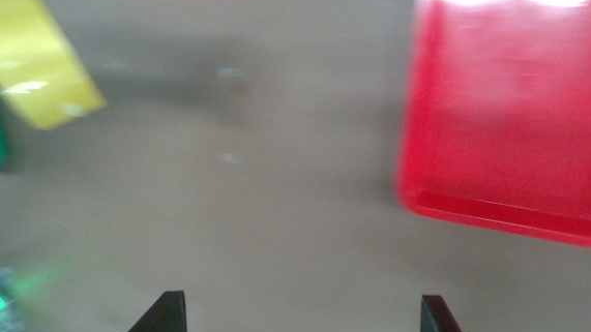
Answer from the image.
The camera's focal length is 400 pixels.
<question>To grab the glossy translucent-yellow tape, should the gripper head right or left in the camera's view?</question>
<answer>Left</answer>
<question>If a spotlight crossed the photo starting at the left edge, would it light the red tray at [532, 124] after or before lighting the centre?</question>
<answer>After</answer>
